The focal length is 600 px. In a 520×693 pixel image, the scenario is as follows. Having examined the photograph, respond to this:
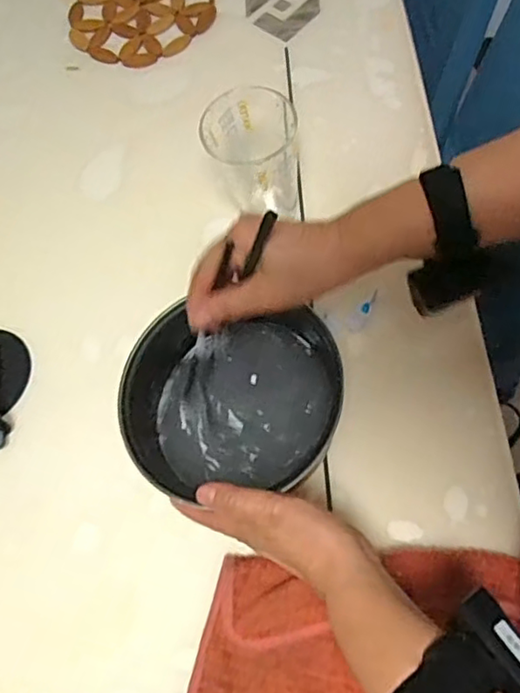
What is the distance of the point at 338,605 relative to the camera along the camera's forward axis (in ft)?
1.255

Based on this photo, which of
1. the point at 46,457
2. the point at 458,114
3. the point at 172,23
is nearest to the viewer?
the point at 46,457

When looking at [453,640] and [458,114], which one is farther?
[458,114]

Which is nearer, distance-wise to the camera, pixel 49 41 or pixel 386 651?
pixel 386 651

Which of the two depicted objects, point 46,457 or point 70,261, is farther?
point 70,261

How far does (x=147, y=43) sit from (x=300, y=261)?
53.3 centimetres

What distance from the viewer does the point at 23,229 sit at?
677mm

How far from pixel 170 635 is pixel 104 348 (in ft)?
0.838

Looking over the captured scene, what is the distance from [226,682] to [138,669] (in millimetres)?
70

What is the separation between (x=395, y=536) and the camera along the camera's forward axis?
0.515 metres

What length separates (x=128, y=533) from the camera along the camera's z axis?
55.1cm

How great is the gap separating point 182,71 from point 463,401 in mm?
524

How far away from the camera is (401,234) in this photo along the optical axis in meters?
0.365

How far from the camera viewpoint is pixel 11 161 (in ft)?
2.319

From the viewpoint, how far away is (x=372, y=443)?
0.547 meters

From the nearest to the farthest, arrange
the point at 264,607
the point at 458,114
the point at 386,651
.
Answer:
the point at 386,651, the point at 264,607, the point at 458,114

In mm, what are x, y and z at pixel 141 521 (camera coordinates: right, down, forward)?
(-93, 136, 551)

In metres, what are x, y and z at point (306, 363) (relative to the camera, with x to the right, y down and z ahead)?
(0.043, 0.008, 0.532)

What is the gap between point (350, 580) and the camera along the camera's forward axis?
15.34 inches

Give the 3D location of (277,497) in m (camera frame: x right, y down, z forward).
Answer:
(0.015, 0.093, 0.423)

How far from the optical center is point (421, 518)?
0.516m

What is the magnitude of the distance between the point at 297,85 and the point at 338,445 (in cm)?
42.7

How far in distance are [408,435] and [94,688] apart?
1.004 ft
